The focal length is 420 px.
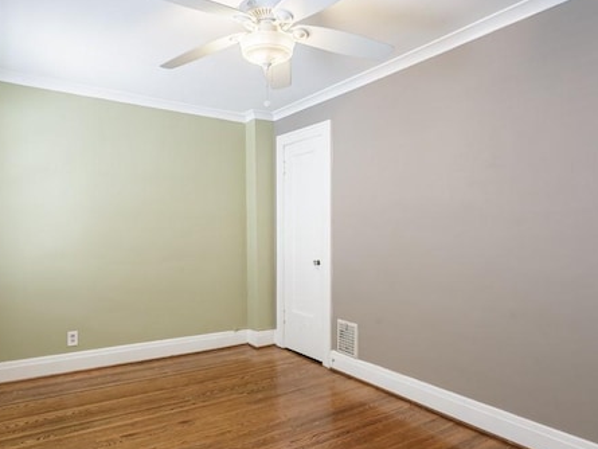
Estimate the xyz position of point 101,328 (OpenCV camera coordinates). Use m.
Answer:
(-1.74, 0.92, 3.50)

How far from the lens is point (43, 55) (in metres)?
2.81

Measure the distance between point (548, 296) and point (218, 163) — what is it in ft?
9.97

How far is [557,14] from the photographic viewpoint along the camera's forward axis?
2.37 meters

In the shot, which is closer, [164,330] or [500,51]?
[500,51]

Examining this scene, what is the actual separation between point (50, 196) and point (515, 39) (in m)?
3.45

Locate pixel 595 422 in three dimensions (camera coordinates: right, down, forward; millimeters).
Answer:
(1456, 984, 2197)

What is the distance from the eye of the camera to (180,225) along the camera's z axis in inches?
157

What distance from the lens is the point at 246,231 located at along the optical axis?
4425 millimetres

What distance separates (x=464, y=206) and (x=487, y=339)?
2.72ft

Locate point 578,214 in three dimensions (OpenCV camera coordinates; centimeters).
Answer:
(141, -5, 228)

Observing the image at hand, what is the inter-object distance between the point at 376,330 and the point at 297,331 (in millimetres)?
1038

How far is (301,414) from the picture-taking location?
2745 mm

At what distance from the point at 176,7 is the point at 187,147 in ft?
6.18

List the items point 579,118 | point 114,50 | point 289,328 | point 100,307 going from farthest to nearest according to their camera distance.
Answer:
point 289,328, point 100,307, point 114,50, point 579,118

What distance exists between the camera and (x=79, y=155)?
3412 mm

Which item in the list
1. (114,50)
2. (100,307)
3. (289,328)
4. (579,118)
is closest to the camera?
(579,118)

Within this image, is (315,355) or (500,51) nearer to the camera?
(500,51)

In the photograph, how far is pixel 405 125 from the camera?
3.15 m

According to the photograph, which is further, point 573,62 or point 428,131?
point 428,131

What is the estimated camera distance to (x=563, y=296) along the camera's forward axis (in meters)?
2.33

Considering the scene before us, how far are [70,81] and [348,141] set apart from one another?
2.37 metres

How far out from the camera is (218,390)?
311 cm
